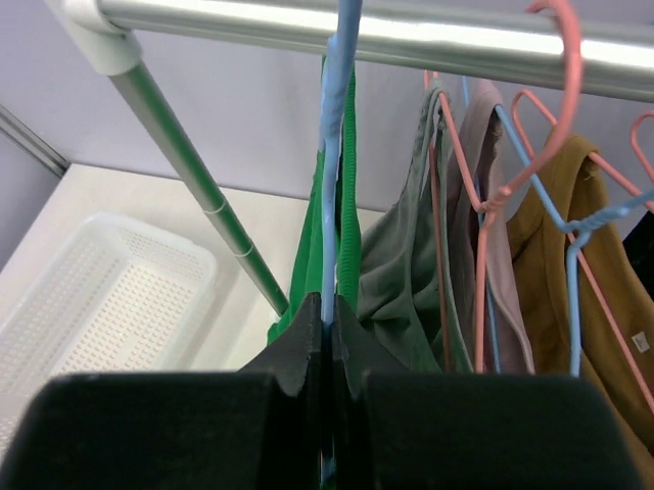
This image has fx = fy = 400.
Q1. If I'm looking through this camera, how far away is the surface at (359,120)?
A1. 50.9 centimetres

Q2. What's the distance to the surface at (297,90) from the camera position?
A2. 48.6 centimetres

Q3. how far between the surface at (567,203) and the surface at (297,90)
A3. 33.4 centimetres

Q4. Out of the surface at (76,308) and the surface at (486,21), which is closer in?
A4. the surface at (486,21)

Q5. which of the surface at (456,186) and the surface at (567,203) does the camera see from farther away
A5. the surface at (456,186)

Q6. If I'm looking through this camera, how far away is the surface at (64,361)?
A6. 63.2 centimetres

